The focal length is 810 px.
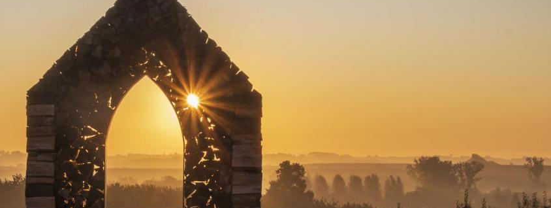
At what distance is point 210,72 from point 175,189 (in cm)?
2756

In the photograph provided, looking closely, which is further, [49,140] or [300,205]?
[300,205]

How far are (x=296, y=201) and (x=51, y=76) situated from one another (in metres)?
33.5

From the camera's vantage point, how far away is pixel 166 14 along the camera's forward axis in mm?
12030

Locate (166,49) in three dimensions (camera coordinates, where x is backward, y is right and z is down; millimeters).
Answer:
(-12180, -1645, -825)

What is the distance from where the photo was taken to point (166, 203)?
37880 millimetres

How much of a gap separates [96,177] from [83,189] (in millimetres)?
270

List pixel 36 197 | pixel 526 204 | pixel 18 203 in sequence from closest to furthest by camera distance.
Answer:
pixel 36 197
pixel 526 204
pixel 18 203

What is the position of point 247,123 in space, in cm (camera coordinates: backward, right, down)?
(-1160, -41, 29)

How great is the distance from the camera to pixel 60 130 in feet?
39.4

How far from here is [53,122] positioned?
1166 centimetres

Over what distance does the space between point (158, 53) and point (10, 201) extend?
94.9 feet

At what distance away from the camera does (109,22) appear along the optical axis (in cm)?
1201

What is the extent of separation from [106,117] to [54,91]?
1287 mm

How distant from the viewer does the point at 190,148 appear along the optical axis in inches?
505

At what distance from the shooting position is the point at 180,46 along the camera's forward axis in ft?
39.6

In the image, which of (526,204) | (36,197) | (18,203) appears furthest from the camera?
(18,203)

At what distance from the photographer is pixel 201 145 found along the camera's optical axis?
40.9 feet

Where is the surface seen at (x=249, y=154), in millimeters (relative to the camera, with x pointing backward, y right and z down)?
(-11593, -371, 715)

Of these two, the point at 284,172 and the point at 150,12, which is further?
the point at 284,172

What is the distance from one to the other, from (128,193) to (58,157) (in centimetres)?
2650

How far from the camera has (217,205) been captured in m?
12.1

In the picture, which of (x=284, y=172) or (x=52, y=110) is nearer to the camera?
(x=52, y=110)
